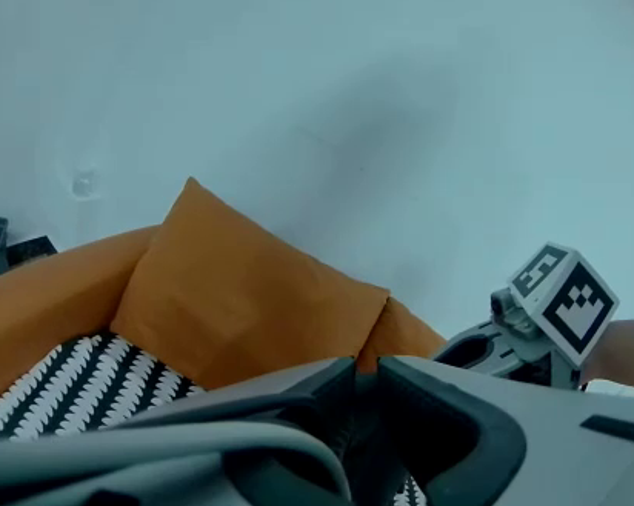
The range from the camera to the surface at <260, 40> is 49 cm.
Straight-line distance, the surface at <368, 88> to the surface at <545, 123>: 51 cm.
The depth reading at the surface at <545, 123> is 39 cm.
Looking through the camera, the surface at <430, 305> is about 57 cm away.
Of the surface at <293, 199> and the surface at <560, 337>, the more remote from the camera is the surface at <293, 199>.
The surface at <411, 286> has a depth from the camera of 57 cm.
